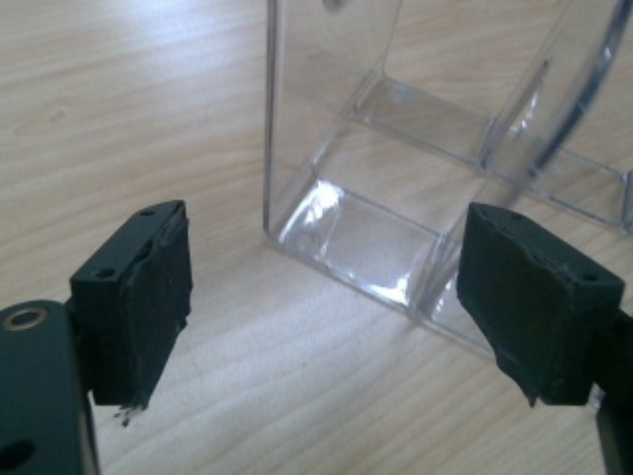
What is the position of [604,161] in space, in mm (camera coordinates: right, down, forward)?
(171, -45, 261)

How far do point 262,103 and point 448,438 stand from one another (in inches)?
7.83

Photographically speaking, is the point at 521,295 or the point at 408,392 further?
the point at 408,392

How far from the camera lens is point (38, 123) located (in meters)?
0.230

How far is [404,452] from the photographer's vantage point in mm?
166

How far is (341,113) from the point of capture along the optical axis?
0.811 feet

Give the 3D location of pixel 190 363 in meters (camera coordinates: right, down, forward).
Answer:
(-0.052, 0.052, 0.174)

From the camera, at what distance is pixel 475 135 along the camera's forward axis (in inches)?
10.26

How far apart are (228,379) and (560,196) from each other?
201mm

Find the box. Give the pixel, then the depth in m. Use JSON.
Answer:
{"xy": [374, 149], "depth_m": 0.245}

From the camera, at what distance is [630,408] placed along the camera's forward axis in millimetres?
70

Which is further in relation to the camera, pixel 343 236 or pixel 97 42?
pixel 97 42

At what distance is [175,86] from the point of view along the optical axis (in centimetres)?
25.6

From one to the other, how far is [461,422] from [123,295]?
0.497 ft

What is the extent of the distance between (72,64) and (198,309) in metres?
0.184

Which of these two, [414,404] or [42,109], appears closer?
[414,404]

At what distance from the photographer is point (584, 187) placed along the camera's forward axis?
0.248m

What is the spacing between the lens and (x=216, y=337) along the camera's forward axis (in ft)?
0.592
